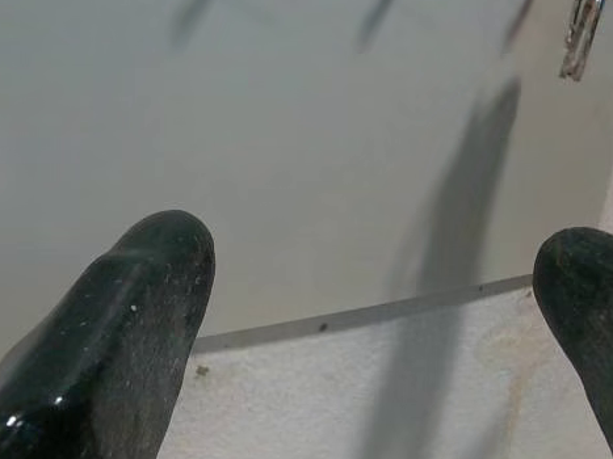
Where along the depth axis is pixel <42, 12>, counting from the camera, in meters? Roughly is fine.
0.15

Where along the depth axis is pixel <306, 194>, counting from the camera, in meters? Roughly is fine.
0.20

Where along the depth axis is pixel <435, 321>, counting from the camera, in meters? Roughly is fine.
0.27

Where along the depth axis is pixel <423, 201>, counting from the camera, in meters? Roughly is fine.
0.23

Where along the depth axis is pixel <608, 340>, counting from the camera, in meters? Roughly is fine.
0.08

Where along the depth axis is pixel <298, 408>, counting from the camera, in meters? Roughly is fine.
0.25

